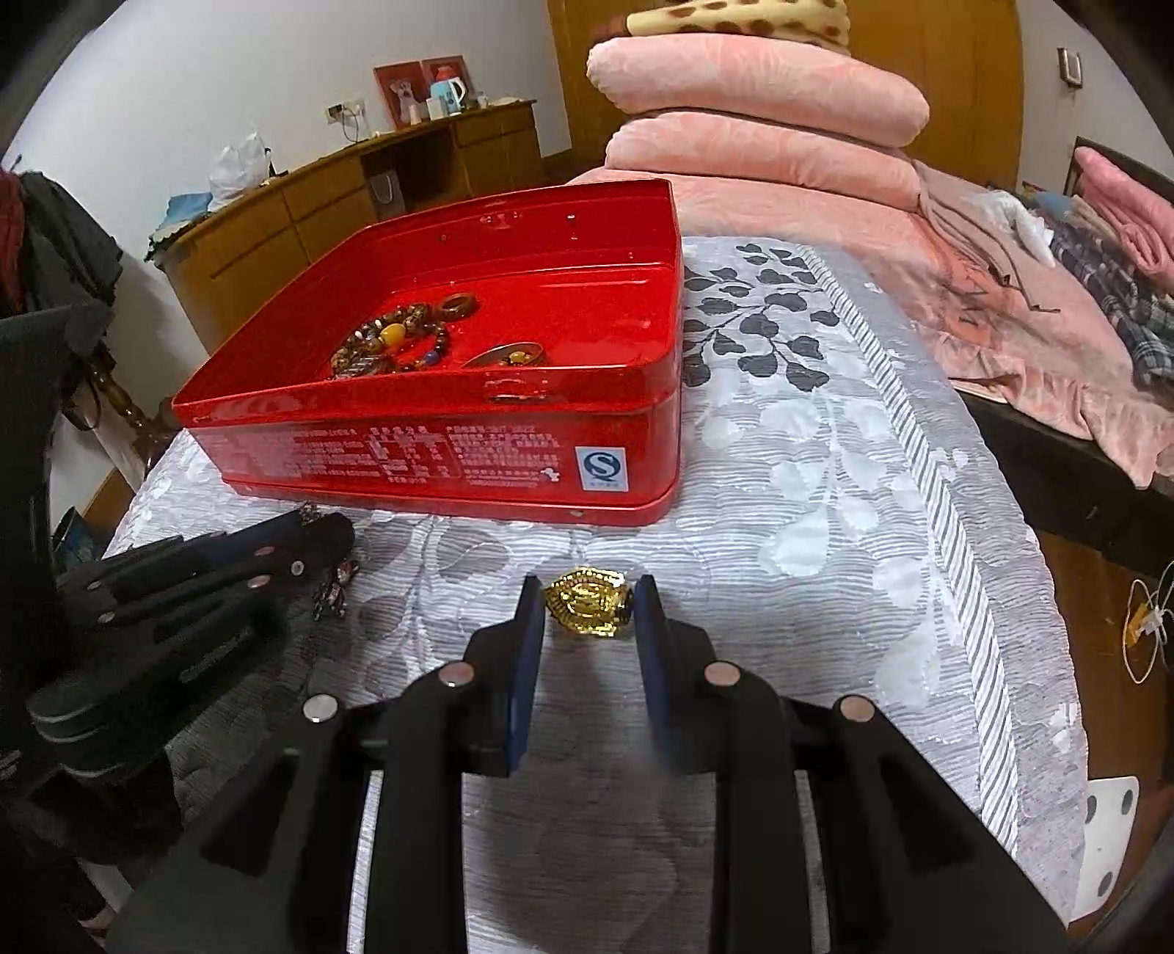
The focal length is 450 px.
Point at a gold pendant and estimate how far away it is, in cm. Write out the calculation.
Pixel: (588, 601)
Opposite edges: (581, 634), (593, 568)
Size in pixels = √((593 - 581)² + (634 - 568)²) = 67 px
True size ≈ 1.9 cm
Depth = focal length · true size / size in pixels = 450 · 1.9 / 67 = 12.8 cm
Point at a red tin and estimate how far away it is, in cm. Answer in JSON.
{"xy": [577, 269], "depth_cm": 30.6}
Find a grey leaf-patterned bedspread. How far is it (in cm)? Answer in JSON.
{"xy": [845, 538], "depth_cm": 14.0}
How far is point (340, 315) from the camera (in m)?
0.283
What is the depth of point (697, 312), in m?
0.247
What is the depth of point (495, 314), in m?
0.277
